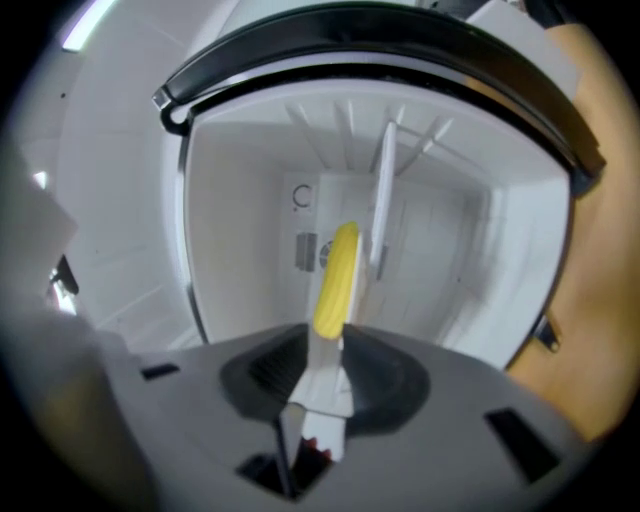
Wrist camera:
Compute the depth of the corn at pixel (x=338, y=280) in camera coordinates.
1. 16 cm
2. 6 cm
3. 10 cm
1.
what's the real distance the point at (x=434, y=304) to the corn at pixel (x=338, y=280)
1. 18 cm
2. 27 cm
2.
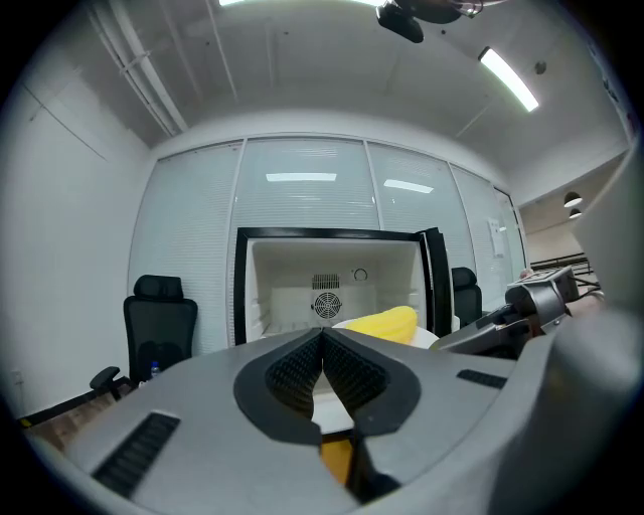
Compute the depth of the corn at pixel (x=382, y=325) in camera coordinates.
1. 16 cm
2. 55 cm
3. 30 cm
1.
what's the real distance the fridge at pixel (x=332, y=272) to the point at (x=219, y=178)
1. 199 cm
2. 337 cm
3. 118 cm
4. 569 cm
3.
